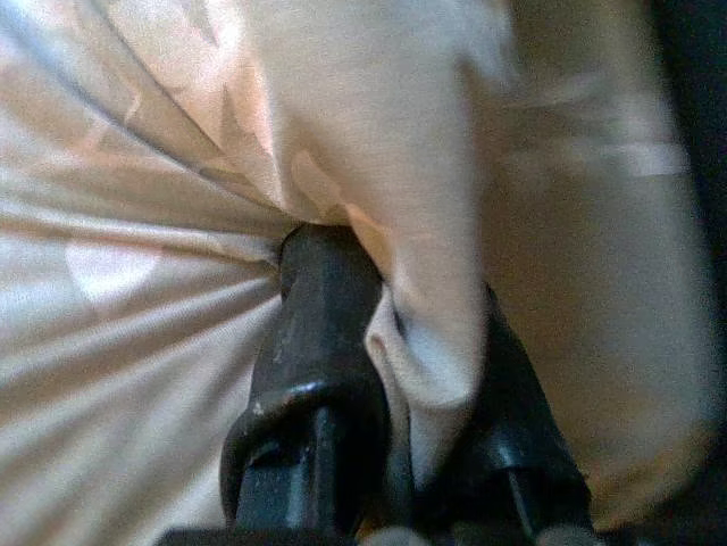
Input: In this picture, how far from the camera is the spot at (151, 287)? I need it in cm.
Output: Depth: 8.5 cm.
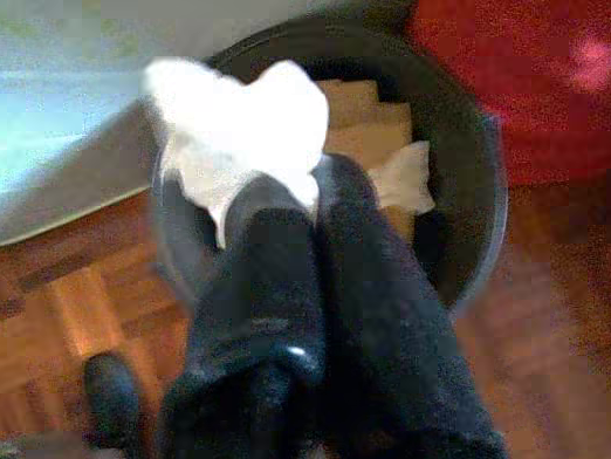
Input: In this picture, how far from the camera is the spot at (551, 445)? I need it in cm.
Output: Depth: 67.7 cm.
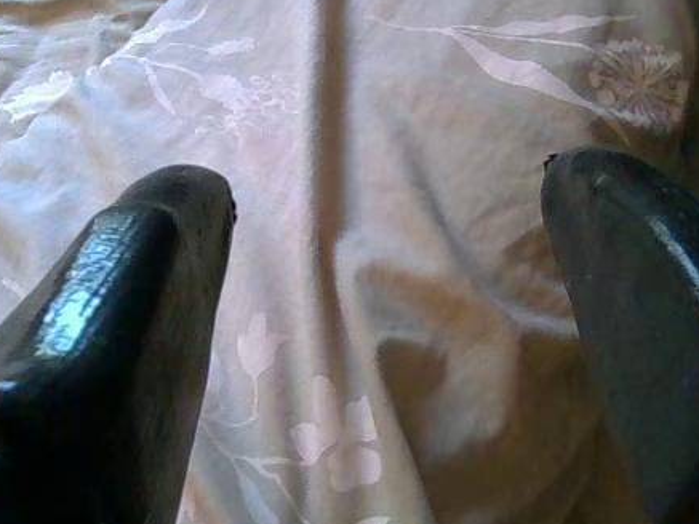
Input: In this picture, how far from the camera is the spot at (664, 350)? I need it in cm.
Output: Depth: 6.7 cm.
